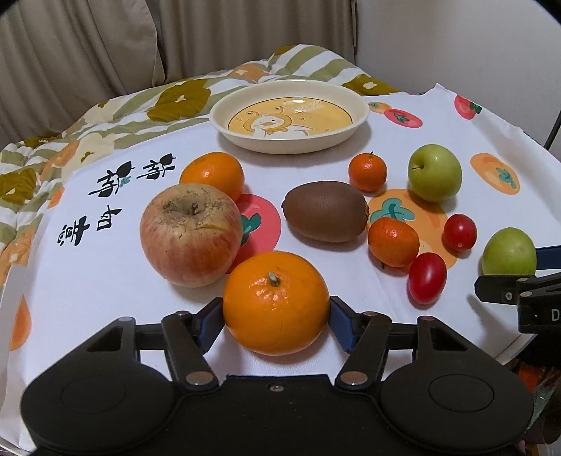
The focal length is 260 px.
If a wiper moved leftward across the whole photo, which would it pass later, the brown kiwi at (328, 211) or the green fruit at (435, 170)?
=> the brown kiwi
Excluding the object nearer the right edge of the view, which one remains, the wrinkled red apple at (191, 223) or the green fruit at (435, 170)?
=> the wrinkled red apple
Turning the photo upside down by flipping it top to bottom, on which side would the wrinkled red apple at (191, 223) appear, left or right?
=> left
